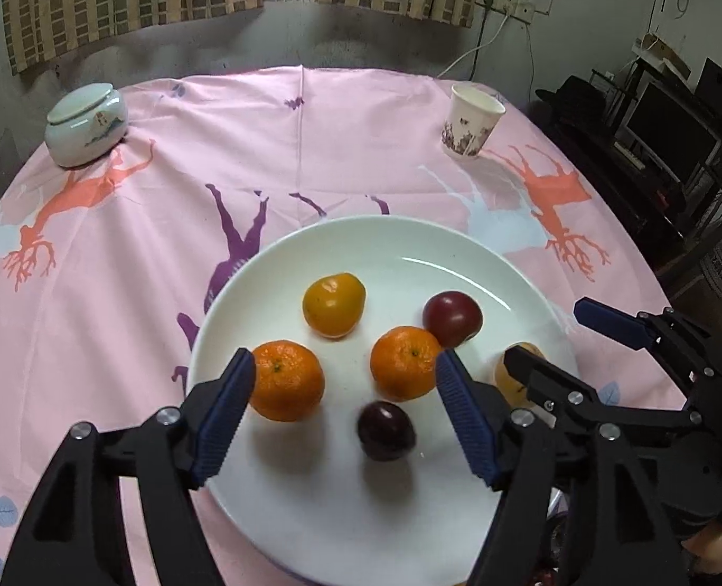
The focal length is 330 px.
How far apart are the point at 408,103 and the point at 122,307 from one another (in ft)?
1.546

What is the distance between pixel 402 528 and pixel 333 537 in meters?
0.041

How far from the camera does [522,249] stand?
0.296 m

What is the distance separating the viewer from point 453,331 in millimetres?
202

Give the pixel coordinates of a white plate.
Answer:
[397,540]

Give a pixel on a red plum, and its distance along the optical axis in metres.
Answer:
(451, 319), 0.201 metres

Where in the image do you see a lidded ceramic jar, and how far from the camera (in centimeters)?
[86,124], 25.5 centimeters

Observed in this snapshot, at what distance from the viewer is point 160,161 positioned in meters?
0.301

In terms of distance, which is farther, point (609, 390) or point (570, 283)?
point (570, 283)

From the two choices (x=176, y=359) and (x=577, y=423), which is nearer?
(x=577, y=423)

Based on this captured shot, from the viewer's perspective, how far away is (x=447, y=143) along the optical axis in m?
0.373

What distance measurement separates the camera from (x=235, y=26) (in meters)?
0.668

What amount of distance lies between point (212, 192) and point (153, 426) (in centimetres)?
26.0

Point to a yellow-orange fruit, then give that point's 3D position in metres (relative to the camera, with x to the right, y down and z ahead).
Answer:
(334,304), at (-0.016, 0.007, 0.196)

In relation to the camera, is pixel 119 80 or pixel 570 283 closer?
pixel 570 283

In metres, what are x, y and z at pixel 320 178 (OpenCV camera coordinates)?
(-0.041, -0.118, 0.320)

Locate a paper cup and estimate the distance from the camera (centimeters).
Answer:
(471, 121), 32.8 centimeters

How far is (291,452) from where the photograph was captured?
172 millimetres

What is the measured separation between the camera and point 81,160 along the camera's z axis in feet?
0.920

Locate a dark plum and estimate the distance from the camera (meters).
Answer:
[385, 431], 0.156 meters

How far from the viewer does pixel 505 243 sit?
0.978 ft

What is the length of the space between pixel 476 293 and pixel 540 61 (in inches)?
49.32

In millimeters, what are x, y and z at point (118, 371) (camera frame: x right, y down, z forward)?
(-169, 60, 178)
